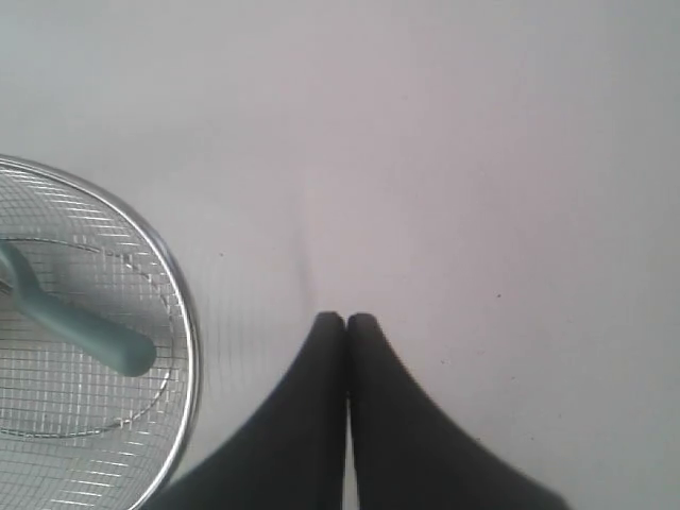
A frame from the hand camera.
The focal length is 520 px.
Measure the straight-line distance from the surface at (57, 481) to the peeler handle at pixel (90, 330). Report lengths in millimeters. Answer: 108 mm
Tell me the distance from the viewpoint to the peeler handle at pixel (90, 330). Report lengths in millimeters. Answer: 312 mm
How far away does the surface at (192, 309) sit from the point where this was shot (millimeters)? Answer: 265 mm
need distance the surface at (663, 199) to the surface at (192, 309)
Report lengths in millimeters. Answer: 244 mm
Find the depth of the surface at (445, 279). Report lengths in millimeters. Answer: 290 mm
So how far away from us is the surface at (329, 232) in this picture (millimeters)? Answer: 307 mm
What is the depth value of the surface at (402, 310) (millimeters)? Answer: 295 mm
